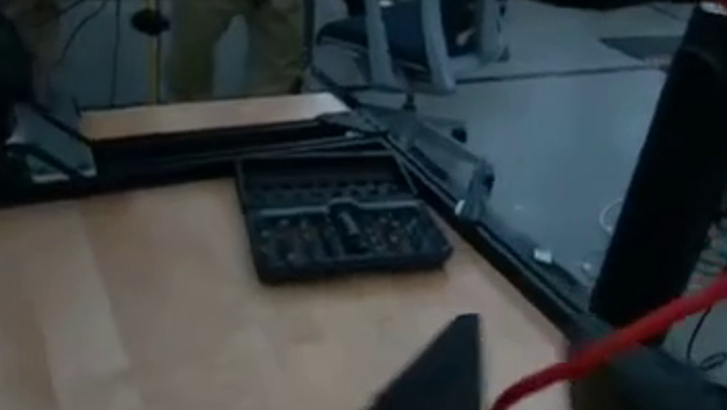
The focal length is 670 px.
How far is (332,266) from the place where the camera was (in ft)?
1.81

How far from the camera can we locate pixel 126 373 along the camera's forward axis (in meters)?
0.46

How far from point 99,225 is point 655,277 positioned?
0.82 meters

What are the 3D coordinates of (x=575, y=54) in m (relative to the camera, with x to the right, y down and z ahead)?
(1.336, -0.945, 4.078)

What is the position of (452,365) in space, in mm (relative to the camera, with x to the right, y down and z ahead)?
(11, 20, 82)

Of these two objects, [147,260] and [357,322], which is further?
[147,260]

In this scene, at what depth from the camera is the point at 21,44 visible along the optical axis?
1.816 feet

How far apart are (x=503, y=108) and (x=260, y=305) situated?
280.7 cm

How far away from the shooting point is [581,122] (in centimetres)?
311.1

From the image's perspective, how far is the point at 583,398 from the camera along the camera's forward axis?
8.6 cm

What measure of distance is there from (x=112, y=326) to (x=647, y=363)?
0.47 meters

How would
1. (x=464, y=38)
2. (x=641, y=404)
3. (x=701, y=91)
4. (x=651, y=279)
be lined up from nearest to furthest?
(x=641, y=404) → (x=701, y=91) → (x=651, y=279) → (x=464, y=38)

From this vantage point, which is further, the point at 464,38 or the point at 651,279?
the point at 464,38

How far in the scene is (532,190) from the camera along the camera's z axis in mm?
2460

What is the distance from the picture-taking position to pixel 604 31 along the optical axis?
15.215 feet

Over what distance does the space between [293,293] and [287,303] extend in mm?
15

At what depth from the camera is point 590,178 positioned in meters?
2.58

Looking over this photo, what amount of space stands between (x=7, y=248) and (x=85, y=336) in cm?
13.3

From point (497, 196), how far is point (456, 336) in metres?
2.35

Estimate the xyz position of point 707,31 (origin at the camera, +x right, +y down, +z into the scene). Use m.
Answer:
(0.458, -0.232, 0.839)

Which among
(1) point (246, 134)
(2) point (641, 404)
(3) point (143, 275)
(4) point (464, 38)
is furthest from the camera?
(4) point (464, 38)

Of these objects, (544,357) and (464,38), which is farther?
(464,38)

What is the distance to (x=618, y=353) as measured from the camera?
83 millimetres
